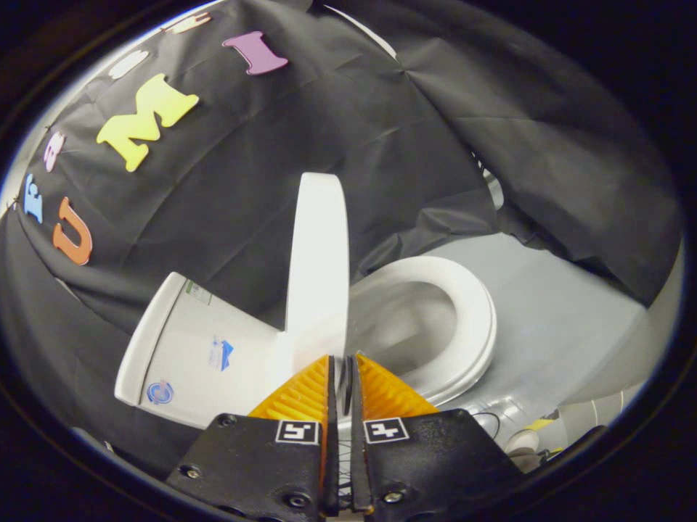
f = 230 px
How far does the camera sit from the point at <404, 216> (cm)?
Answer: 102.3 cm
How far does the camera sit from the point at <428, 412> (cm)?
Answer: 7.2 cm
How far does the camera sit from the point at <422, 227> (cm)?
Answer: 105.4 cm
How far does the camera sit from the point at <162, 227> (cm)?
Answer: 69.4 cm
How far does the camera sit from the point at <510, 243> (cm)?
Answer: 76.8 cm
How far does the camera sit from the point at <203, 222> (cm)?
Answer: 76.7 cm
